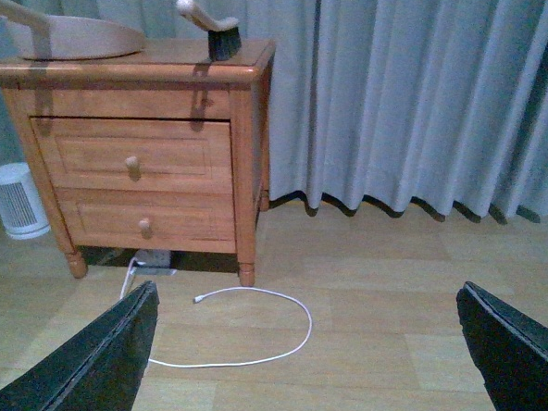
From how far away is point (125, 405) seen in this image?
0.08 m

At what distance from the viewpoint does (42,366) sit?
0.226 ft

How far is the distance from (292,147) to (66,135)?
0.56 meters

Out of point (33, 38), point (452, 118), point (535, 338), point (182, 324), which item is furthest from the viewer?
point (452, 118)

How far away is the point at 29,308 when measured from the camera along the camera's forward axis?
808mm

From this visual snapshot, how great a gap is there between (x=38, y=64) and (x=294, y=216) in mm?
744

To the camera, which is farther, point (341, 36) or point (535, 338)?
point (341, 36)

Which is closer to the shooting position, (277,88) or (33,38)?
(33,38)

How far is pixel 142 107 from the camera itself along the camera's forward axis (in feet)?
2.15

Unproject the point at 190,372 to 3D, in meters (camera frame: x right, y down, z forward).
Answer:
(-0.157, 0.314, 0.683)

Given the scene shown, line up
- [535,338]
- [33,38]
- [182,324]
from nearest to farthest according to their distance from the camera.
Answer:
[535,338] → [33,38] → [182,324]

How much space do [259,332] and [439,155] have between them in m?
0.67

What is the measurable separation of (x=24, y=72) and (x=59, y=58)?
0.06 metres

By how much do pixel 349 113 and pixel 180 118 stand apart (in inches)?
19.31

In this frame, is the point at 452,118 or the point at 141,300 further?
the point at 452,118

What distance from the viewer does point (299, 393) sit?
0.65 m

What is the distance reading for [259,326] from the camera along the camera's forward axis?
77.8cm

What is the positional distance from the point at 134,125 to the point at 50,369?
0.66m

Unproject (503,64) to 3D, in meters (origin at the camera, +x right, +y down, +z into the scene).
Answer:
(0.554, -0.342, 0.887)

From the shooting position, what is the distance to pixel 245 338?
74.9 centimetres

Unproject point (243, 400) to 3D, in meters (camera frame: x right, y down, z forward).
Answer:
(-0.053, 0.343, 0.639)

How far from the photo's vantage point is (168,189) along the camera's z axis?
0.73 metres

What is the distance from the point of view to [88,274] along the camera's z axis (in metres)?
0.90
